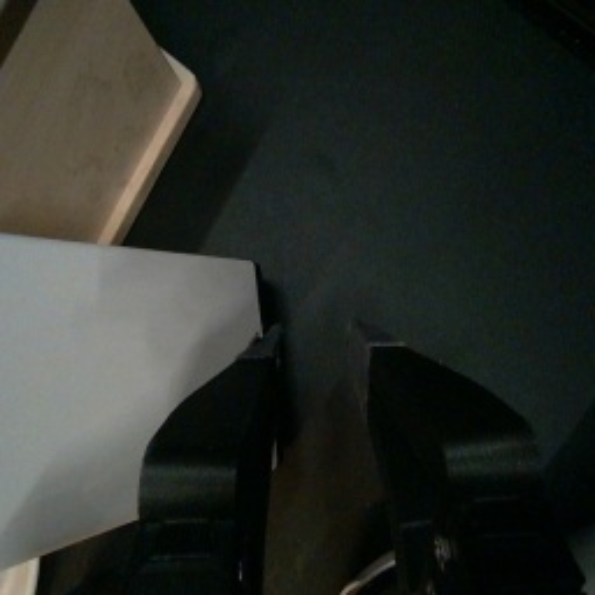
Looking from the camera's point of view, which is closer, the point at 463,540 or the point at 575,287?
the point at 463,540

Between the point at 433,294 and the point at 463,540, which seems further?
the point at 433,294

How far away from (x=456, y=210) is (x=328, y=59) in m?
0.092

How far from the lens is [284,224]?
18.8 cm

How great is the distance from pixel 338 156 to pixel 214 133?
0.072 m

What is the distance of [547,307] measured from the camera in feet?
0.504

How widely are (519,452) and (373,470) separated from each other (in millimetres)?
97

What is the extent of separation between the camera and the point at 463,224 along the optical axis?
0.547 feet

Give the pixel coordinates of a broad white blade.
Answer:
(117,396)

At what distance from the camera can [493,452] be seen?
71 millimetres

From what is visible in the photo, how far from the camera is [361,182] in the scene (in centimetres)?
18.1

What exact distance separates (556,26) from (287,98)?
130 mm

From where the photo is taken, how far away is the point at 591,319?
0.489ft

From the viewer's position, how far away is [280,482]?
0.171m

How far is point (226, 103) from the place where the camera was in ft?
0.681

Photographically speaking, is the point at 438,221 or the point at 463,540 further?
the point at 438,221

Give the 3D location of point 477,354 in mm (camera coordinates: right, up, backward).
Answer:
(78, -18, -157)

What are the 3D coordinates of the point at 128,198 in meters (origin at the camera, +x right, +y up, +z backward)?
(-0.095, 0.042, -0.204)
